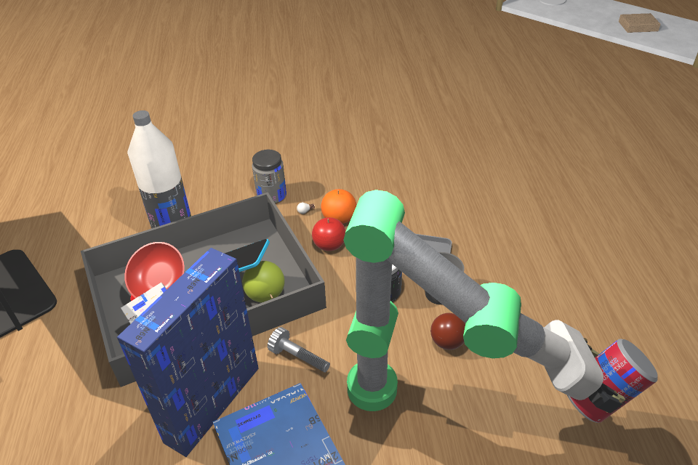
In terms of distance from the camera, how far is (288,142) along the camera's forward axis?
1657 mm

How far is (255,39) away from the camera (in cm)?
209.2

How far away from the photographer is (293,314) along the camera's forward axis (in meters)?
1.21

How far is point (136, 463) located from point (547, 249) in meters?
0.90

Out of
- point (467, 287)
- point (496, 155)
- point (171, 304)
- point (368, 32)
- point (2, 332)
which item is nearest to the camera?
point (467, 287)

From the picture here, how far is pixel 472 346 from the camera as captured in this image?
2.647 ft

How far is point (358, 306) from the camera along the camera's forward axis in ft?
3.06

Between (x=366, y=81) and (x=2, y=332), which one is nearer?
(x=2, y=332)

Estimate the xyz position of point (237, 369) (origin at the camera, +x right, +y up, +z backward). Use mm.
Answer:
(-189, -232, -1072)

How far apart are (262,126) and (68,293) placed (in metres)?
0.68

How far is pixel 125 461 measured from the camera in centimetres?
101.9

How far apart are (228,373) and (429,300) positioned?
0.42 meters

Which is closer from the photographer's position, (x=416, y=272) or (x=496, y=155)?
(x=416, y=272)

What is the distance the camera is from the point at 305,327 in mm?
1211

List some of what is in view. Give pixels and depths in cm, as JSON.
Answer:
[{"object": "ball", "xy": [448, 331], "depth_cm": 112.2}, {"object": "bolt", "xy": [294, 349], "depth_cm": 113.3}]

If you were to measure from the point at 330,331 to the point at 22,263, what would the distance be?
2.229ft

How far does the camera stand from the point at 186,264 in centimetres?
133.6

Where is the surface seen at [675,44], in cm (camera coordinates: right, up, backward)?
(101.6, 58.4, -197.1)
